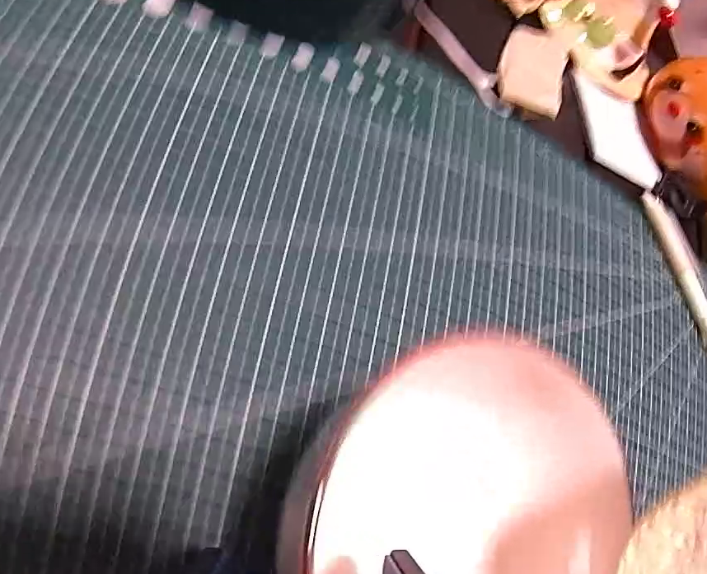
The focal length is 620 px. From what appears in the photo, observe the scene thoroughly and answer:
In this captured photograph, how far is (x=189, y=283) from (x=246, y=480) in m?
0.07

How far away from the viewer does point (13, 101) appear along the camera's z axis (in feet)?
0.58

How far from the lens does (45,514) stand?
147 millimetres

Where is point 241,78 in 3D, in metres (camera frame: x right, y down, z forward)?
(-0.041, -0.082, 0.225)

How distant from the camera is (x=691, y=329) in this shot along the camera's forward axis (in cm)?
33.2

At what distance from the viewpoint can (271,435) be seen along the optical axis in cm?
18.7

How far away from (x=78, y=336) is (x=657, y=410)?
0.28 m

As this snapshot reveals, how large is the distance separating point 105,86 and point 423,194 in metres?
0.13

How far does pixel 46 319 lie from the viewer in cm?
16.4

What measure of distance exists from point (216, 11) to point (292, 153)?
72 millimetres

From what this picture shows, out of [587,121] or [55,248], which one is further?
[587,121]

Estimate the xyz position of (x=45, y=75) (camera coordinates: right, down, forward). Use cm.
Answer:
(-10.3, -7.9, 18.6)

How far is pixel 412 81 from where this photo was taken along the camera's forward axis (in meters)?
0.27

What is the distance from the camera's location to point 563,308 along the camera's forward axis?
0.27 metres

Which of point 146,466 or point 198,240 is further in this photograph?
point 198,240

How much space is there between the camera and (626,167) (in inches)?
13.57

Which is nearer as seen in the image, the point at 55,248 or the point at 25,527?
the point at 25,527

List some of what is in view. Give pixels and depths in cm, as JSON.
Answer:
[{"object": "green cutting mat", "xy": [81, 329], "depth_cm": 16.8}]
